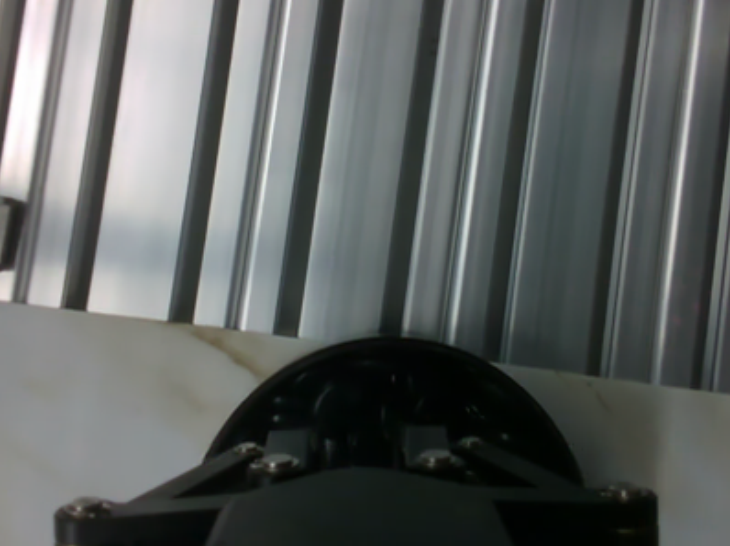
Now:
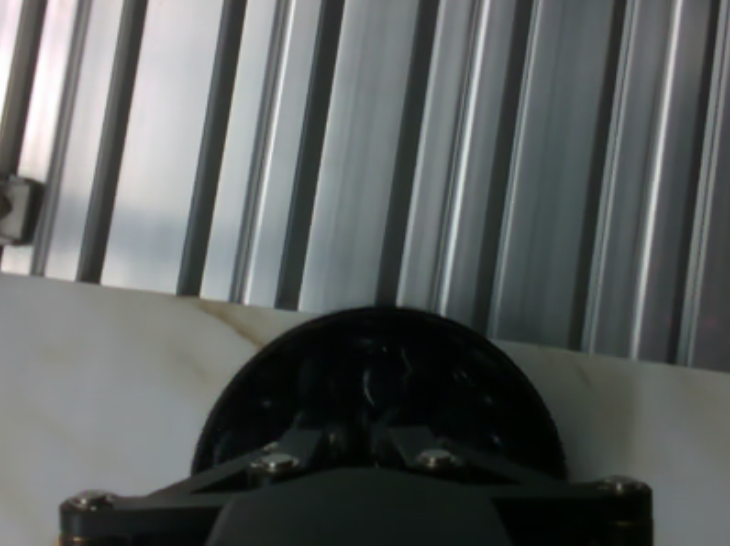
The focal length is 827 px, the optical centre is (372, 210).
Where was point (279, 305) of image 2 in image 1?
[278, 330]
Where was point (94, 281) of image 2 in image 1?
[80, 307]
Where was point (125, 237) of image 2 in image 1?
[114, 254]
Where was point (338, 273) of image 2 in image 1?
[341, 292]
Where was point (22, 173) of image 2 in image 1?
[2, 191]
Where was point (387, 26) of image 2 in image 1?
[390, 27]
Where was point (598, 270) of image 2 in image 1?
[617, 286]
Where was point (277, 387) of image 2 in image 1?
[277, 423]
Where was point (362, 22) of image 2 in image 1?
[363, 23]
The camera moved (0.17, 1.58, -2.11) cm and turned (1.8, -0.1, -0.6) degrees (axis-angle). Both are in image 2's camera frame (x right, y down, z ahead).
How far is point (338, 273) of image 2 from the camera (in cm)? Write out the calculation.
Match in image 1: (341, 292)
Lens distortion: small
Without the rotation = (341, 292) rotated by (-1.8, 0.1, 0.6) degrees = (341, 318)
Shift in y = 318 − 273 = 45 px
Pixels from centre = 318 − 210 = 108 px
Depth = (focal length × move down − pixels from centre × move ahead) / shift = (827 × 1.58 − 108 × (-2.11)) / 45 = (1306.66 − (-227.88)) / 45 = 1534.54 / 45 = 34.1 cm
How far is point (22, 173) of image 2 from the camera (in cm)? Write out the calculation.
Match in image 1: (2, 191)
Lens distortion: small
Without the rotation = (2, 191) rotated by (-1.8, 0.1, 0.6) degrees = (4, 213)
Shift in y = 213 − 173 = 40 px
Pixels from centre = 213 − 210 = 3 px
Depth = (focal length × move down − pixels from centre × move ahead) / shift = (827 × 1.58 − 3 × (-2.11)) / 40 = (1306.66 − (-6.33)) / 40 = 1312.99 / 40 = 32.8 cm
